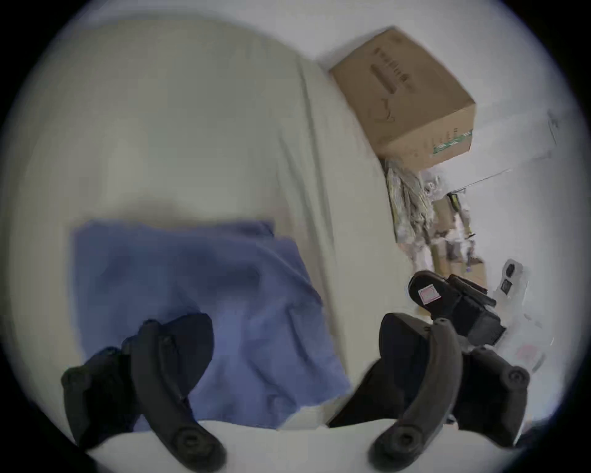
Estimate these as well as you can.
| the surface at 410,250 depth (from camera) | 19.5 inches. |
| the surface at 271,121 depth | 9.4 inches. |
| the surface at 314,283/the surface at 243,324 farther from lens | The surface at 314,283. |
